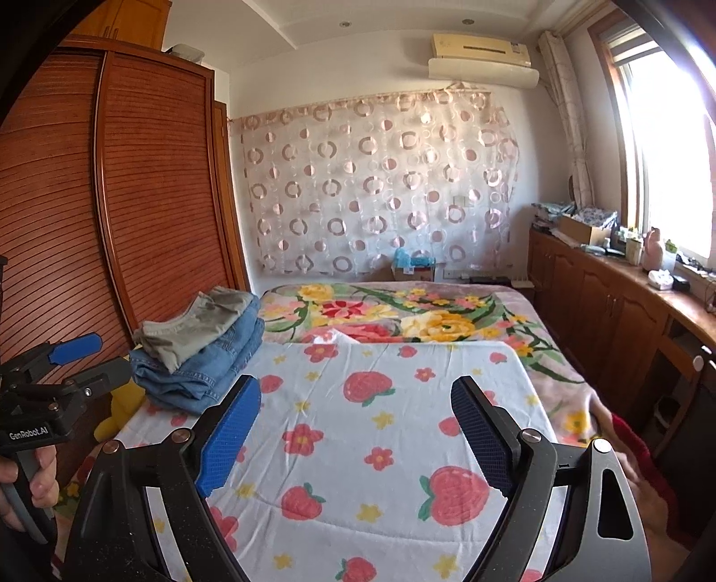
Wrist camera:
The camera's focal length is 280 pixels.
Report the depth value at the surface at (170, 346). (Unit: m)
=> 0.36 m
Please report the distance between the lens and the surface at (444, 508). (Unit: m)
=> 0.25 m
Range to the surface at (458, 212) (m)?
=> 1.93 m
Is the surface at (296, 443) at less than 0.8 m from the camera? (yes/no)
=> yes
